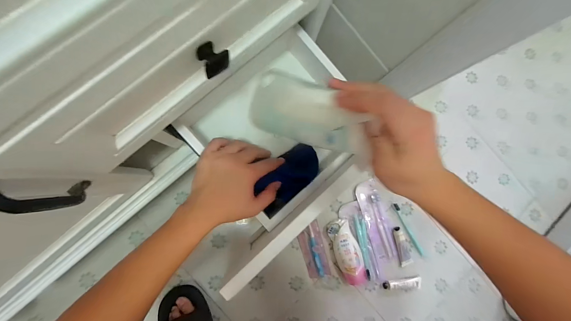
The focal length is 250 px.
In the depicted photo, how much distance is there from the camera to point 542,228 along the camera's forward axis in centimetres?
75.0

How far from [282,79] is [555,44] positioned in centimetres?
102.0

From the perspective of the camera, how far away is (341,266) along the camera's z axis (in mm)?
647

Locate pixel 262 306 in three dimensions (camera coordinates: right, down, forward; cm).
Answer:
(-6.0, 38.4, 64.8)

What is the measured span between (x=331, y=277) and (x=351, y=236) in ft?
0.43

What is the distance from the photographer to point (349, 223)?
67.6 centimetres

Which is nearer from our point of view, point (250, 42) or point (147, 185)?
point (250, 42)

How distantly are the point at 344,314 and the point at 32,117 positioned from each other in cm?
73.6

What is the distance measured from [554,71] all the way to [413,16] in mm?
791

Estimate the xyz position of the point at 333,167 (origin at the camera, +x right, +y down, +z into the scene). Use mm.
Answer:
(75, 10, 385)

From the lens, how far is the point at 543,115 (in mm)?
770

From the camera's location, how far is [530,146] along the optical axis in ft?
2.45

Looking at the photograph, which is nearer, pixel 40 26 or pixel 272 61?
pixel 40 26

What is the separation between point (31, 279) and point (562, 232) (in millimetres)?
1252

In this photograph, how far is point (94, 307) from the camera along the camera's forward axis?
296 millimetres

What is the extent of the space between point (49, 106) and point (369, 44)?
1.452 feet

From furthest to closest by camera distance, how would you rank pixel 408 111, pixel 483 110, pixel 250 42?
pixel 483 110, pixel 250 42, pixel 408 111

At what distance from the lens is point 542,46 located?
2.523 ft

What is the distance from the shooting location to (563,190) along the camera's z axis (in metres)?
0.75

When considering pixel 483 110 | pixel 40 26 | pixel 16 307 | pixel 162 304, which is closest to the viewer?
pixel 40 26

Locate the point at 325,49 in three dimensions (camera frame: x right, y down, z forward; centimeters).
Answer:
(9.1, -25.3, 56.1)

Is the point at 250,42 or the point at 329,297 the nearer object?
the point at 250,42

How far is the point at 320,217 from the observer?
2.233ft
